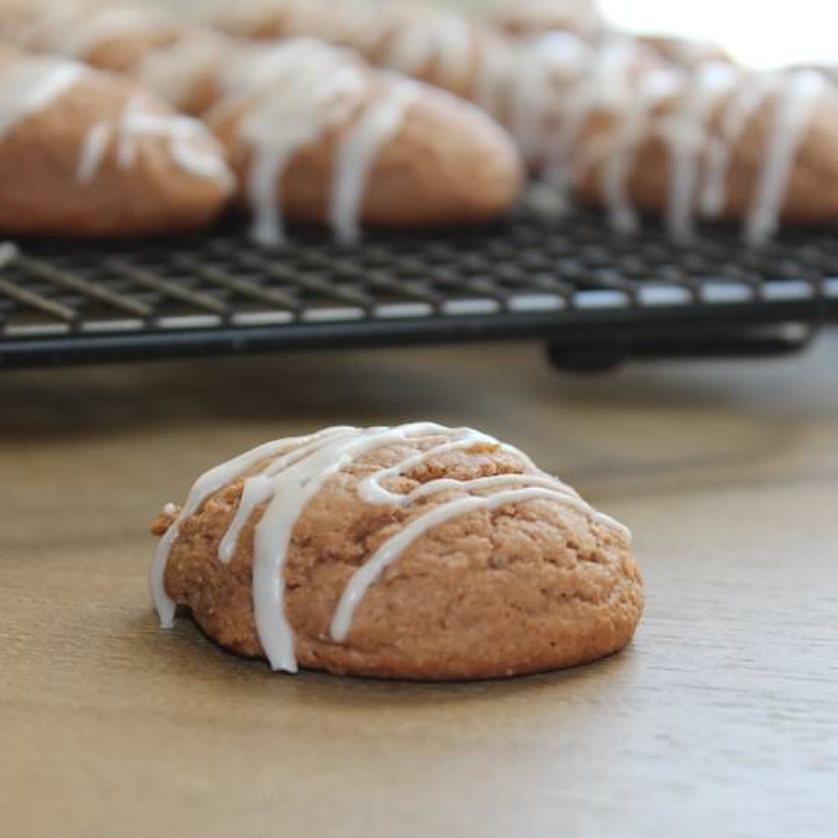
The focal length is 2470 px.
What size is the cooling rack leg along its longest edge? roughly 52 millimetres
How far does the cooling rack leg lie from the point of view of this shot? roughly 479 millimetres
